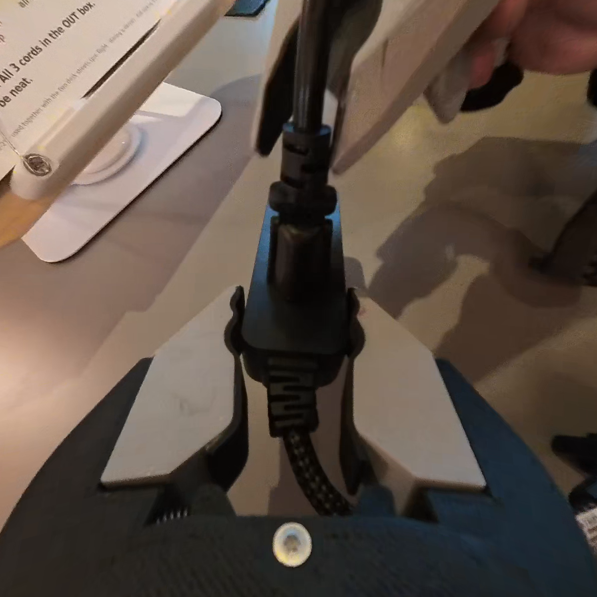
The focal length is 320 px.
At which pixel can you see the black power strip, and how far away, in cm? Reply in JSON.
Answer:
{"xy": [296, 337], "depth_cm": 10.8}

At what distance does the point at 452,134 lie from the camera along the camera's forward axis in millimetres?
248

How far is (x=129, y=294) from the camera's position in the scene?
247 millimetres

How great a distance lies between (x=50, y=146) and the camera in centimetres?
18.5

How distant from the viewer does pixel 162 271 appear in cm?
25.1

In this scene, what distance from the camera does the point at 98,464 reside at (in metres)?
0.06

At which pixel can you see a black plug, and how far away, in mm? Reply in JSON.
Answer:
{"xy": [300, 251], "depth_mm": 108}

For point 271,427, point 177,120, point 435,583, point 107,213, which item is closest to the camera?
point 435,583

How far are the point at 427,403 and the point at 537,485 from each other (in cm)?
2.5

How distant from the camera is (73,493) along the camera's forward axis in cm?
5.7

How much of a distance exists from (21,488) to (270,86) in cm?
25.9

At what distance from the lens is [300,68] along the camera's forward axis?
0.09 meters

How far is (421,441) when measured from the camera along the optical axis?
0.223ft

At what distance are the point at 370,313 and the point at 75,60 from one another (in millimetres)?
236

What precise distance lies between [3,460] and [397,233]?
29.8 cm

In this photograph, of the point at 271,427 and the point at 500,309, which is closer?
the point at 271,427

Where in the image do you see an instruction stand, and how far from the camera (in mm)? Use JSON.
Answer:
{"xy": [37, 60], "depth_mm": 194}

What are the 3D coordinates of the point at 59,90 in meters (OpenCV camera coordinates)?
(-0.140, -0.120, 0.199)

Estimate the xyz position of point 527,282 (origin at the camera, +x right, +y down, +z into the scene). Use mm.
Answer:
(128, -7, 181)
